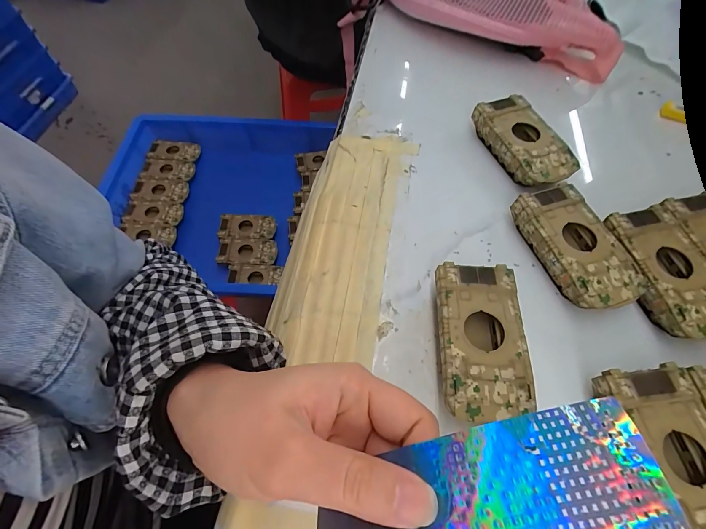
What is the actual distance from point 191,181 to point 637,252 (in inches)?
26.16

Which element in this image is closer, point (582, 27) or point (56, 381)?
point (56, 381)

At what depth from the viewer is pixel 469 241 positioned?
0.258 m

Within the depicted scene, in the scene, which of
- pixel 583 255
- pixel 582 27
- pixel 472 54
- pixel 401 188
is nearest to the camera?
pixel 583 255

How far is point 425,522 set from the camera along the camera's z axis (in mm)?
116

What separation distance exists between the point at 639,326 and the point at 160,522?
40.6 cm

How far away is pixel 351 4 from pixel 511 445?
0.592 m

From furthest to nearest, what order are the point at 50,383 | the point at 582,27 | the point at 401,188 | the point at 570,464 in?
the point at 582,27 > the point at 401,188 > the point at 50,383 > the point at 570,464

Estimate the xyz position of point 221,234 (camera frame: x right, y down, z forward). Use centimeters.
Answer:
(-22.7, -5.2, 56.5)

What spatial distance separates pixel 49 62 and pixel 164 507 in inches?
69.26

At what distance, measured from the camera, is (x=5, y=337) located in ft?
0.480

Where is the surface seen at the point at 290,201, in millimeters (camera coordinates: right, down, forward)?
(-130, -132, 682)

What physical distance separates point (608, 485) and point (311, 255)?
19.4 cm

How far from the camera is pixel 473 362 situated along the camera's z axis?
7.52 inches

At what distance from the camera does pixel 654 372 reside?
18.9 cm

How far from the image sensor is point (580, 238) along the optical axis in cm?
24.8

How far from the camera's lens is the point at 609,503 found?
0.333 ft

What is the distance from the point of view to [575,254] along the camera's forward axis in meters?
0.228

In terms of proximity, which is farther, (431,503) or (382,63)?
(382,63)

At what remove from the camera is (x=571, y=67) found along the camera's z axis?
14.36 inches

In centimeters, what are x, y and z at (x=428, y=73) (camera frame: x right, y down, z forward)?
(9.6, -24.4, 41.7)

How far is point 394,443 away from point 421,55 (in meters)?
0.422

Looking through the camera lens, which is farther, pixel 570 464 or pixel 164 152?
pixel 164 152
